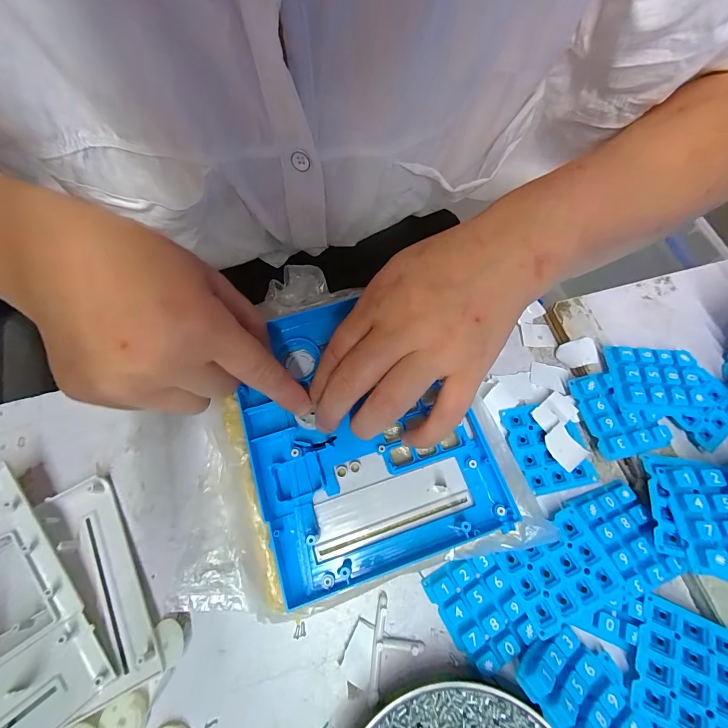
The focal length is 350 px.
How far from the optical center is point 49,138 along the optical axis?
0.18 meters

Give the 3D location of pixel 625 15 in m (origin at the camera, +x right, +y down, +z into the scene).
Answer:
(0.136, -0.181, 0.184)

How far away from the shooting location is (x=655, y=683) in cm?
19.5

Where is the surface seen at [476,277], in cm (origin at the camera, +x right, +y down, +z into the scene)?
(5.8, -4.5, 18.2)

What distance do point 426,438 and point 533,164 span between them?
10.70 inches

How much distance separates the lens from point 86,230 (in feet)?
0.51

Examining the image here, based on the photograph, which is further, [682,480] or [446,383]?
[682,480]

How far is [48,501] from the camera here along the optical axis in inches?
8.72

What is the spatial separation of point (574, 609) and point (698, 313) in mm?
253

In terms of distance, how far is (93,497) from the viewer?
0.23 metres

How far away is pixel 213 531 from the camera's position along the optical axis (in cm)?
22.1

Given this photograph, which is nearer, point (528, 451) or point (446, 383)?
point (446, 383)

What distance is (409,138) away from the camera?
0.658 ft

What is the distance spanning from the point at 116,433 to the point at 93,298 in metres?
0.14

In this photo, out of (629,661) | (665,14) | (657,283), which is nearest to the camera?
(665,14)

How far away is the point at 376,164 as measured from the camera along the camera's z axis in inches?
8.18

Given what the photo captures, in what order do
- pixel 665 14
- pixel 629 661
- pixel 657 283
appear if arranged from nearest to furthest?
1. pixel 665 14
2. pixel 629 661
3. pixel 657 283

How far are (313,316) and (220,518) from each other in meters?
0.14

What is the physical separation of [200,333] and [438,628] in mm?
216

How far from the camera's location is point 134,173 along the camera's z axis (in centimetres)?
20.3

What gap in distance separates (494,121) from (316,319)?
0.18 metres

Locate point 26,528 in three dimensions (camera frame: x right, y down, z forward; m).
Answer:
(-0.198, 0.097, 0.208)

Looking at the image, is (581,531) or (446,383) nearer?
(446,383)
